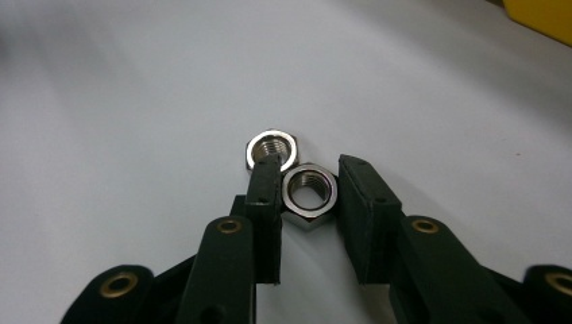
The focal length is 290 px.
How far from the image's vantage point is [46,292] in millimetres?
111

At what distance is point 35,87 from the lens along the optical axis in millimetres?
173

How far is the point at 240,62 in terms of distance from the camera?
15.7cm

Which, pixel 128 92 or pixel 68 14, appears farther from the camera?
pixel 68 14

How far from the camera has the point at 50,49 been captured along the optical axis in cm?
19.0

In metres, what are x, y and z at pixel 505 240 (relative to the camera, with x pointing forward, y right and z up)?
(0.096, 0.073, -0.026)

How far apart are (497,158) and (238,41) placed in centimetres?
13.8

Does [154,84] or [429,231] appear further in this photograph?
[154,84]

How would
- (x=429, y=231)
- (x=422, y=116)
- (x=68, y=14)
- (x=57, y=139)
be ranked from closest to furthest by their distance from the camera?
1. (x=429, y=231)
2. (x=422, y=116)
3. (x=57, y=139)
4. (x=68, y=14)

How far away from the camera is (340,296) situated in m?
0.096

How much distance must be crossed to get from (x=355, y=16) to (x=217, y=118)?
0.312 ft

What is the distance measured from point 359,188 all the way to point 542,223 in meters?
0.072

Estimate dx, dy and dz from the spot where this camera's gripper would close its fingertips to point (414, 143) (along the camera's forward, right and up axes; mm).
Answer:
(6, 44, 14)

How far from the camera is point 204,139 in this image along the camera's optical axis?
0.135 metres

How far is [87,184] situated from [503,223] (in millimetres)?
169

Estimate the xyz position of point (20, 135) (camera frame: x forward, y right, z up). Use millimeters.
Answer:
(155, -141, 14)

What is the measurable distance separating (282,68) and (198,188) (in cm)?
7.4

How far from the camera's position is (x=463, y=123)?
0.393 ft

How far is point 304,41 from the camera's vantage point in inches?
6.23

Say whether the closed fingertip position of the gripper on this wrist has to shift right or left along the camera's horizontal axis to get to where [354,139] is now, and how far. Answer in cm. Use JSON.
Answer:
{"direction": "right", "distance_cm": 2.0}

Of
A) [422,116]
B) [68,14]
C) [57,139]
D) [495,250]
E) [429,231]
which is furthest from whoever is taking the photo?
[68,14]

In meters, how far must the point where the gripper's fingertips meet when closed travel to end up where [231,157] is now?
0.037

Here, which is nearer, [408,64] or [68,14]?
[408,64]

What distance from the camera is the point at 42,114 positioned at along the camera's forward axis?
160 mm

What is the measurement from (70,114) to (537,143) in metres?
0.218

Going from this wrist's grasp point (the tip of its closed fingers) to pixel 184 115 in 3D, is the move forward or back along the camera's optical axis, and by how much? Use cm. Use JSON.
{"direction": "forward", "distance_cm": 3.2}

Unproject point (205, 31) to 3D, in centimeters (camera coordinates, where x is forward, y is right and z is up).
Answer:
(17.5, -4.8, 7.8)
